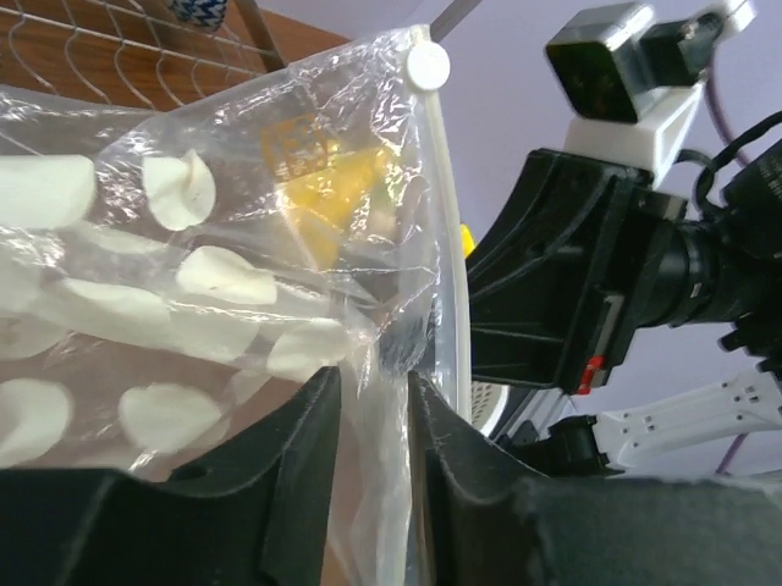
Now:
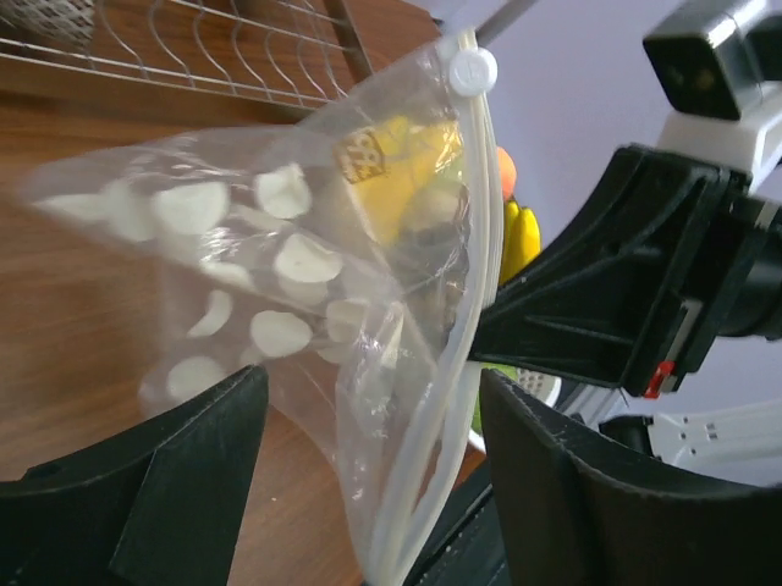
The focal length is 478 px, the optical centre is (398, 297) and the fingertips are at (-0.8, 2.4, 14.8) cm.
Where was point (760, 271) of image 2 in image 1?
[668, 262]
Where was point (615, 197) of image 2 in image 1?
[533, 199]
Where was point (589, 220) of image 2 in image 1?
[512, 223]
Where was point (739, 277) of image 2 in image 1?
[653, 269]
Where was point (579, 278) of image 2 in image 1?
[508, 282]
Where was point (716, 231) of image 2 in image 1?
[629, 226]
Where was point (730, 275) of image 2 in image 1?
[645, 268]
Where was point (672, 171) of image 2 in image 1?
[586, 172]
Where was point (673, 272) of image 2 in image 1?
[595, 269]
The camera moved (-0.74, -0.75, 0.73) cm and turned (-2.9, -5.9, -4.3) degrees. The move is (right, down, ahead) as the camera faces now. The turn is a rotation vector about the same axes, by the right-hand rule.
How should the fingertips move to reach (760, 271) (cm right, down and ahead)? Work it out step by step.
Match in image 1: (668, 262)
Lens distortion: small, but the parallax is too slight for a reliable depth
Depth by eye: about 20.0 cm
Right of the camera: about 15.4 cm
Down from the camera: about -1.1 cm
Offset = (right, down, depth) - fingertips = (15.4, -1.1, 20.0) - (-0.8, 2.4, 14.8) = (16.2, -3.5, 5.2) cm
If I closed now, would that point be between the fingertips? no
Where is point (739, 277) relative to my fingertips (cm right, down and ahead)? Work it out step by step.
Match in image 1: (653, 269)
Lens distortion: too large to triangulate
Depth by eye: about 18.6 cm
Right of the camera: about 13.5 cm
Down from the camera: about -0.8 cm
Offset = (right, down, depth) - fingertips = (13.5, -0.8, 18.6) - (-0.8, 2.4, 14.8) = (14.3, -3.2, 3.8) cm
If I closed now, would that point be between the fingertips? no
